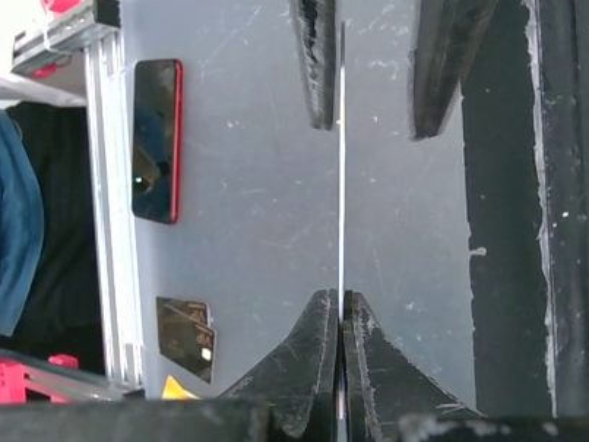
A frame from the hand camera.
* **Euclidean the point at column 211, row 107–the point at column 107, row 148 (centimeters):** 19.7
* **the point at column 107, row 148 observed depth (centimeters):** 66.8
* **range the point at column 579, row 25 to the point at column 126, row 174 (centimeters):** 48.1
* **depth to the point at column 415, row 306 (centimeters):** 38.1
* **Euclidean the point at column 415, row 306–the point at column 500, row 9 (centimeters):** 19.3
